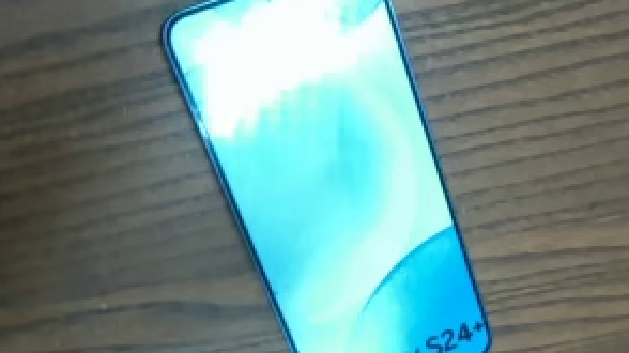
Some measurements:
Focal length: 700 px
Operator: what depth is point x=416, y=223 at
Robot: 25.5 centimeters.
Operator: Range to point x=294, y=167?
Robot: 24.4 centimeters.
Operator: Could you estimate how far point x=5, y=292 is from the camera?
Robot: 23.8 centimeters.
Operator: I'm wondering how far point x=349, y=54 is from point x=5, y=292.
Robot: 13.9 centimeters.
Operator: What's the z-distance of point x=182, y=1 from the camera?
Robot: 23.9 centimeters.
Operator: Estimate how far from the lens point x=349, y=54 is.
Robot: 24.2 centimeters.
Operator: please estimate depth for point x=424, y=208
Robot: 25.5 centimeters.
